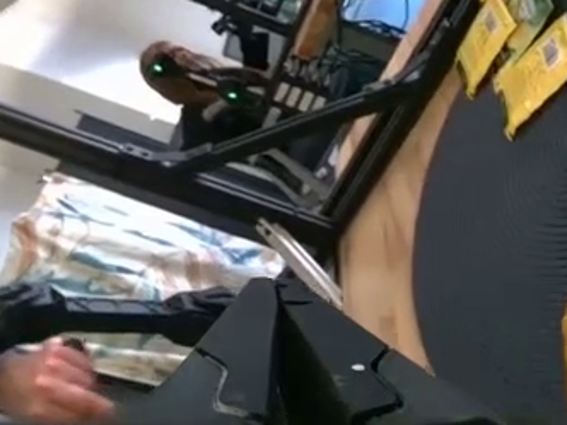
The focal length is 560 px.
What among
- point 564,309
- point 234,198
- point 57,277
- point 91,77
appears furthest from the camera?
point 91,77

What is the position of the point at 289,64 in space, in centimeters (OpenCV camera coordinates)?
(1.5, -47.0, 176.7)

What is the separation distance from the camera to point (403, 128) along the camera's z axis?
0.624m

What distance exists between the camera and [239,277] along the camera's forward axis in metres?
3.137

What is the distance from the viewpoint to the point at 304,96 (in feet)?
6.007

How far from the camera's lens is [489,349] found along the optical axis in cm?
37.4

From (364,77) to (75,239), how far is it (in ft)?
5.958

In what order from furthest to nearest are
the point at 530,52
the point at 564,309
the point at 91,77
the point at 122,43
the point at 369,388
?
the point at 122,43 → the point at 91,77 → the point at 530,52 → the point at 564,309 → the point at 369,388

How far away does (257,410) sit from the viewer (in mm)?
60

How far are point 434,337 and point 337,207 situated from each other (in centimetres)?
31.3

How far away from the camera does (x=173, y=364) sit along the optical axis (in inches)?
105.99

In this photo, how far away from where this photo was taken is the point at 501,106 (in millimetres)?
458

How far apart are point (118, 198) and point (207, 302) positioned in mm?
2591

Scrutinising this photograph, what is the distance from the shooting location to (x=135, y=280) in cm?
287.4

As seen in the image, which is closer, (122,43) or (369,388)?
(369,388)

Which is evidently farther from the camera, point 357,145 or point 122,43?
point 122,43

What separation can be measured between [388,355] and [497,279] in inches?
13.43

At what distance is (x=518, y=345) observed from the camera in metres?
0.348

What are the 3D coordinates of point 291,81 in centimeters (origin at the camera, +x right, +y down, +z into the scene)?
(2.0, -42.2, 179.5)

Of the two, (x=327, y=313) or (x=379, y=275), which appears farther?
(x=379, y=275)

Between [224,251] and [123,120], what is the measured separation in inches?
52.69

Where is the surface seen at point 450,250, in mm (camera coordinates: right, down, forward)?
(132, 30, 460)

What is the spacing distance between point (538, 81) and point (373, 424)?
15.95 inches
